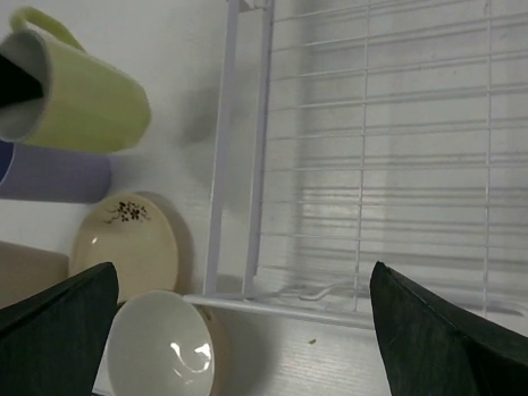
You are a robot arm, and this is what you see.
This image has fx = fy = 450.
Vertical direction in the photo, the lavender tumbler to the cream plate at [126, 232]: down.
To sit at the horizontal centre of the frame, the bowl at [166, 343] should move right.
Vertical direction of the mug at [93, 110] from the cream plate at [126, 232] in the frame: up
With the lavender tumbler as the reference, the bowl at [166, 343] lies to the right in the picture.
